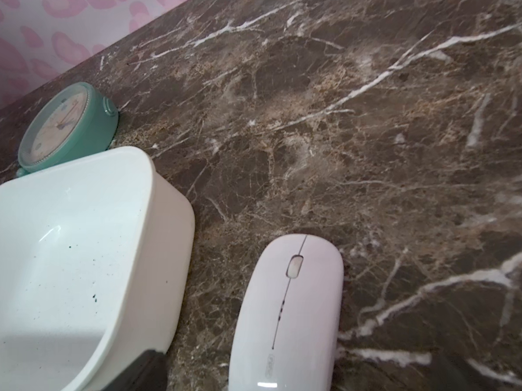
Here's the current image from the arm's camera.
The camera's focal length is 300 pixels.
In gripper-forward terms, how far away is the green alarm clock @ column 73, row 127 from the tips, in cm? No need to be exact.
28 centimetres

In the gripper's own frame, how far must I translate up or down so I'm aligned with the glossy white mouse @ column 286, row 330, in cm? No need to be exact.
down 4 centimetres

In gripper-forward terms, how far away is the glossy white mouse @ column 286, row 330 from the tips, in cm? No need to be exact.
5 centimetres

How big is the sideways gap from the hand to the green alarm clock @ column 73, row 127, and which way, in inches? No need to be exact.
left 10 inches

